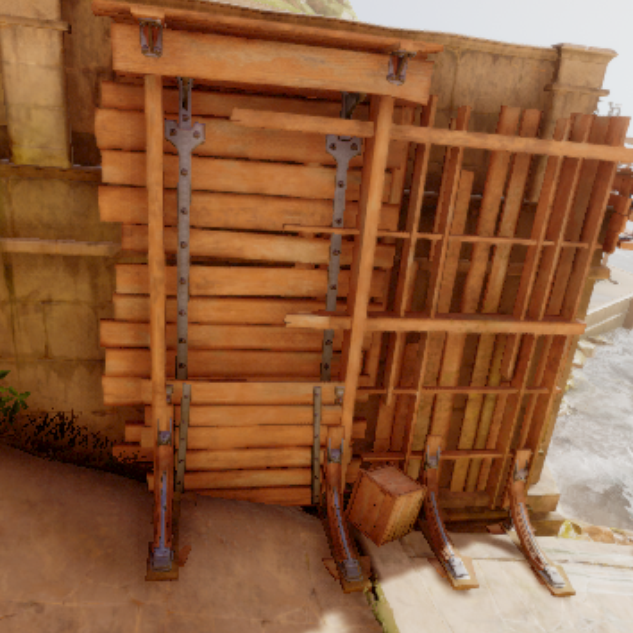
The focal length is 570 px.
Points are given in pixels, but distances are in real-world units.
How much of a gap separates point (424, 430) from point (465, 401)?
616mm

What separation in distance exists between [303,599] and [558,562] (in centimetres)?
351

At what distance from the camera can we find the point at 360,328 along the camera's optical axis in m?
5.97

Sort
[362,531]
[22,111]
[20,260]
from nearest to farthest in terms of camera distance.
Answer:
1. [22,111]
2. [20,260]
3. [362,531]

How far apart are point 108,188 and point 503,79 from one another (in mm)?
4043

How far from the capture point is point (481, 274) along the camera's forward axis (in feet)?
21.3

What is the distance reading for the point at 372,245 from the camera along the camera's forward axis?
574 centimetres

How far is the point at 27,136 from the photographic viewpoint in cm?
527

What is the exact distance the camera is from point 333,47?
213 inches

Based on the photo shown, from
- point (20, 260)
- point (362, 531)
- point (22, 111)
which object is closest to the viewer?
point (22, 111)

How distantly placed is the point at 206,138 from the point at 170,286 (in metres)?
1.44

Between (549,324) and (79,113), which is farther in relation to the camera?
(549,324)

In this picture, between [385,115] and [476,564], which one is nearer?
[385,115]

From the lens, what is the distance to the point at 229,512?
5986 millimetres

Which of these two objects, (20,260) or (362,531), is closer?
(20,260)

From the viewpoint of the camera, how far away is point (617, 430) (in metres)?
17.0

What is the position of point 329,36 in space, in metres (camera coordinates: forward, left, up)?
(4.88, -0.10, 2.21)

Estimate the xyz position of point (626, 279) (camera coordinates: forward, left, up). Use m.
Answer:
(30.83, -16.36, 1.76)

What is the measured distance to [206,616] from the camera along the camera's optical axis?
463 cm

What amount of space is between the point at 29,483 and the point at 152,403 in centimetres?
144

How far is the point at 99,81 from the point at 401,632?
18.6 ft

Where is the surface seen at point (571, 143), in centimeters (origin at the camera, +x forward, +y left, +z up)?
(594, -252, 167)

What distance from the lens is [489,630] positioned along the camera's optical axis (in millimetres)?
5322
